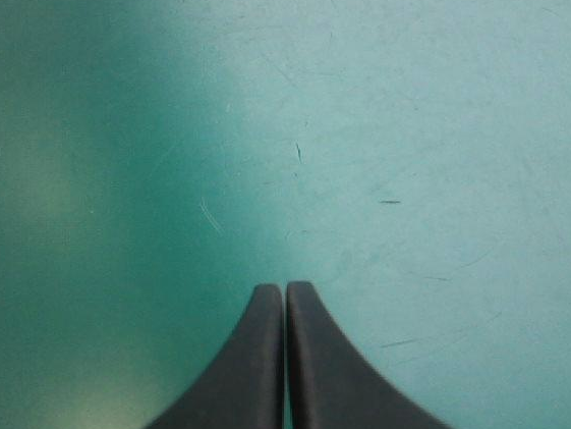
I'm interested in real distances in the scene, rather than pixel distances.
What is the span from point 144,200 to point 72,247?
3.7 cm

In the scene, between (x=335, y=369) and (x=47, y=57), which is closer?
(x=335, y=369)

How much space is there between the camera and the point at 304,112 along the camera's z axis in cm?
24.2

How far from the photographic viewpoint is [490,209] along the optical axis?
0.223 meters

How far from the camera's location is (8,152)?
0.799 ft

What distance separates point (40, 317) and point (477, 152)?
207 mm

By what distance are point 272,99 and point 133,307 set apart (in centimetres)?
11.6

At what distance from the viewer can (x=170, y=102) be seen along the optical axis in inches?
9.70

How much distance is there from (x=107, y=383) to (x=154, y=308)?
3.4 cm

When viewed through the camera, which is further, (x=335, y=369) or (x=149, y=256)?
(x=149, y=256)

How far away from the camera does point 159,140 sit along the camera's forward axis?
0.241 metres

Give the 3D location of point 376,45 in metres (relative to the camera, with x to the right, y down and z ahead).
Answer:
(0.046, -0.085, 0.251)

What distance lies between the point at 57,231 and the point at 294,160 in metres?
0.113

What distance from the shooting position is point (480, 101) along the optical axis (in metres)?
0.239

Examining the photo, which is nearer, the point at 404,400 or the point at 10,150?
the point at 404,400

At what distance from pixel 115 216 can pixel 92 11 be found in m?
0.117

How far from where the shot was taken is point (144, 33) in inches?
10.20

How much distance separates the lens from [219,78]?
24.9cm

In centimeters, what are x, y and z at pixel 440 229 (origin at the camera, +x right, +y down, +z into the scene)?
(6.7, 0.7, 22.1)

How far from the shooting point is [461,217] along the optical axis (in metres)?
0.223

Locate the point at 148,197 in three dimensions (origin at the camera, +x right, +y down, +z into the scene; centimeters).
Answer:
(-6.4, -0.8, 23.3)
